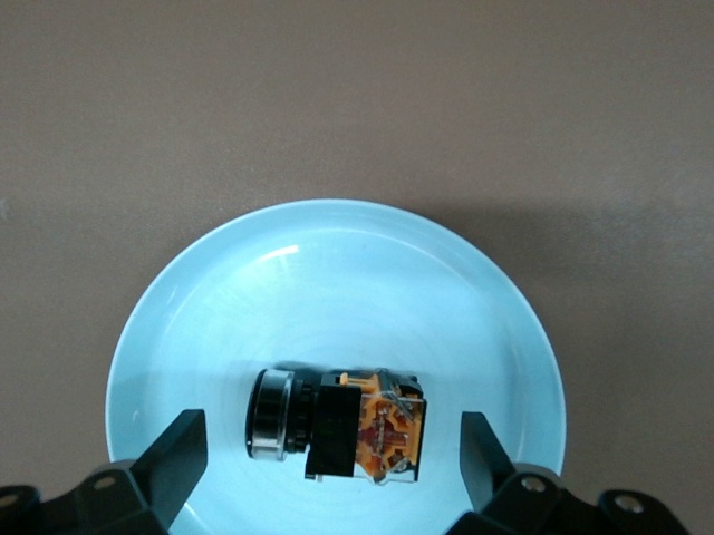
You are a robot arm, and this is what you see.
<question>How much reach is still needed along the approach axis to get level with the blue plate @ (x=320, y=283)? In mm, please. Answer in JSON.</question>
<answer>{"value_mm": 20}</answer>
